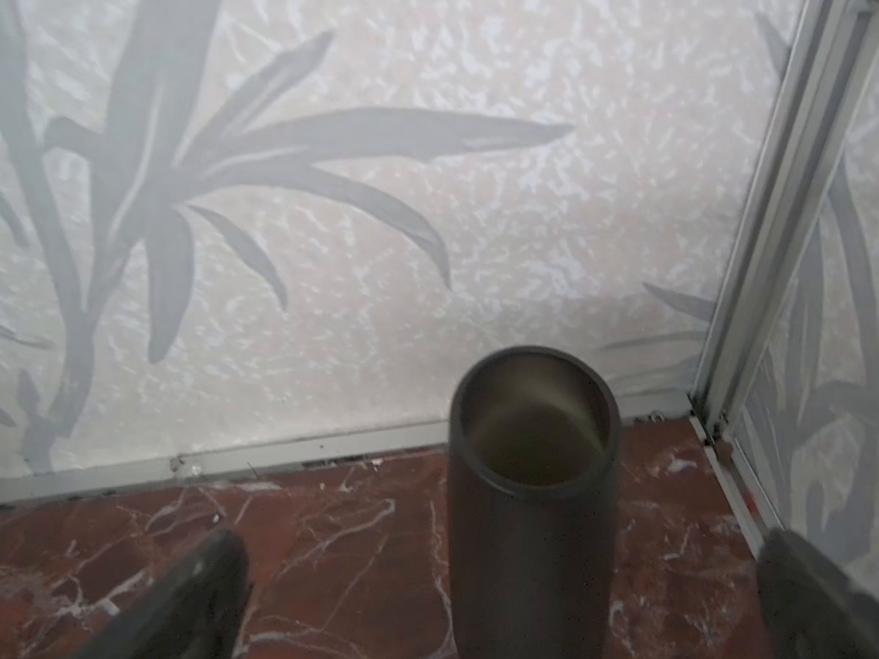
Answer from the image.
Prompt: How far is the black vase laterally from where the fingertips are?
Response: right 0.8 inches

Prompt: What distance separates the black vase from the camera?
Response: 9.8 inches

